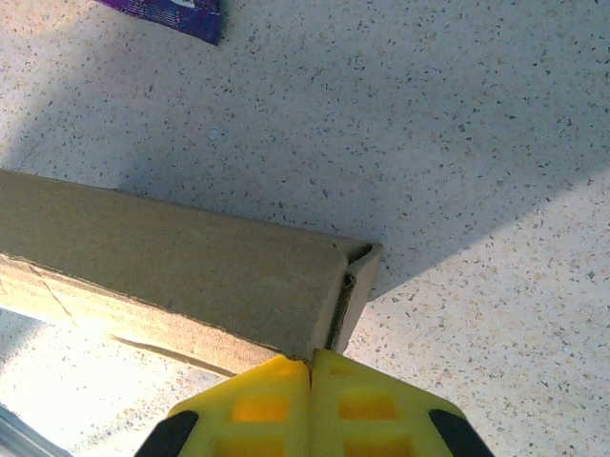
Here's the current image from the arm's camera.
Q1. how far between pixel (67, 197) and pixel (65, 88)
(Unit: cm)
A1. 21.4 cm

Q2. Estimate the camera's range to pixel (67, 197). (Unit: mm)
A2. 142 mm

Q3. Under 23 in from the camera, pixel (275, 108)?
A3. yes

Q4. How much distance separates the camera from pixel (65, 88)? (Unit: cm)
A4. 29.9 cm

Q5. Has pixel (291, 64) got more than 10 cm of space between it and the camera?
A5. yes

